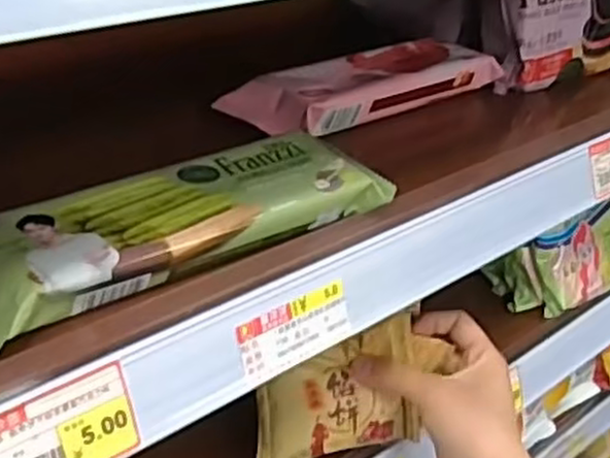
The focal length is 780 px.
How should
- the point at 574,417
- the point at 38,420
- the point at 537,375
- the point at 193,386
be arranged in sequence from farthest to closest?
the point at 574,417 → the point at 537,375 → the point at 193,386 → the point at 38,420

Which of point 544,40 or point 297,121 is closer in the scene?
point 297,121

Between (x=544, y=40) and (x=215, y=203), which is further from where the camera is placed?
(x=544, y=40)

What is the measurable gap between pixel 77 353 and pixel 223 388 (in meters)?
0.068

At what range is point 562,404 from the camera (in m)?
0.792

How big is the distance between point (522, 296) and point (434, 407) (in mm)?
245

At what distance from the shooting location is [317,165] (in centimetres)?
39.8

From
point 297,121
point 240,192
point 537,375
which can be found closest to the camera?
point 240,192

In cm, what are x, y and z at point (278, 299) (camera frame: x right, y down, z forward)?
(-1.2, 3.2, 35.6)

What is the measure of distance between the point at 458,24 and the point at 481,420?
1.037ft

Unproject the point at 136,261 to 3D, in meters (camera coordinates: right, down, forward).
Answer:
(-0.069, 0.013, 0.322)

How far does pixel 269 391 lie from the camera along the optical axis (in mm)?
488

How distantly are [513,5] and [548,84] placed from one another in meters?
0.073

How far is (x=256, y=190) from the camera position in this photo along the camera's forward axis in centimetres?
37.0

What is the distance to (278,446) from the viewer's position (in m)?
0.491

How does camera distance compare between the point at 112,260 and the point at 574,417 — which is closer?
the point at 112,260

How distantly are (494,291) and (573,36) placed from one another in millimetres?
235

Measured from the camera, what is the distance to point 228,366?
340mm

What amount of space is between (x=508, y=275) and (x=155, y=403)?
441mm

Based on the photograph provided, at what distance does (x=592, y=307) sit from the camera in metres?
0.690

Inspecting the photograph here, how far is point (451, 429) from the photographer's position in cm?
45.5

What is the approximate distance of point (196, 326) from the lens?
0.330 meters

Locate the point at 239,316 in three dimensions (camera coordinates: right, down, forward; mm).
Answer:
(-29, 38, 344)
